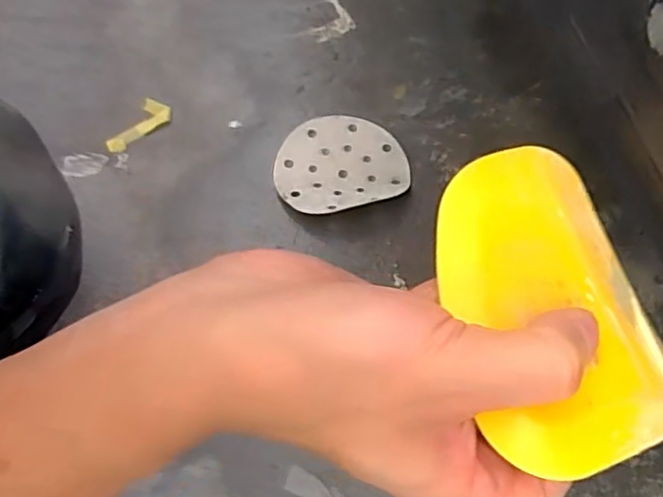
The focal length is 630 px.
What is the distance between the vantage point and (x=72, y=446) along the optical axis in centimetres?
18.5

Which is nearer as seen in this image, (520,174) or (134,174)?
(520,174)

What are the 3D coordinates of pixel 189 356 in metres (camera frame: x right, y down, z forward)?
(-0.038, 0.029, 0.170)

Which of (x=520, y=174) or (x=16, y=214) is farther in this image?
(x=16, y=214)

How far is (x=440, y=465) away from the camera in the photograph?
0.175 m

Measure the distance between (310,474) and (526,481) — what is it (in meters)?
0.404

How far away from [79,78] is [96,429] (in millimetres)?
619

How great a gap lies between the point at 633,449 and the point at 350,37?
663 millimetres

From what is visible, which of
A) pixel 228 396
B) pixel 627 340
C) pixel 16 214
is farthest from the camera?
pixel 16 214

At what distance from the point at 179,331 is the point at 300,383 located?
1.54 inches

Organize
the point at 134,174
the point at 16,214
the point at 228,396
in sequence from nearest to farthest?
the point at 228,396 < the point at 16,214 < the point at 134,174

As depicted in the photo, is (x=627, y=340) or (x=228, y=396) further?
(x=627, y=340)

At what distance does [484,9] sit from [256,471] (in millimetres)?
608

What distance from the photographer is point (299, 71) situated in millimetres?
731

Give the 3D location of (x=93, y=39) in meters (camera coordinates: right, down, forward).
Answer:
(-0.269, -0.237, 0.729)

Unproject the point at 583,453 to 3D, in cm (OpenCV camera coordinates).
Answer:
(7.1, 5.8, 17.4)

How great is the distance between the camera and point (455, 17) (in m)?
0.781

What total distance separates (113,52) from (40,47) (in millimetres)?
78

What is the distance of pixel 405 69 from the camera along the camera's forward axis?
74.3cm

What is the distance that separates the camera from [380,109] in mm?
717

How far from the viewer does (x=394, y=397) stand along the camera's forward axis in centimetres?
16.2

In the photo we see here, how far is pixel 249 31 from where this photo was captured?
74.6 cm

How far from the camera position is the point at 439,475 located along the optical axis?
0.575ft
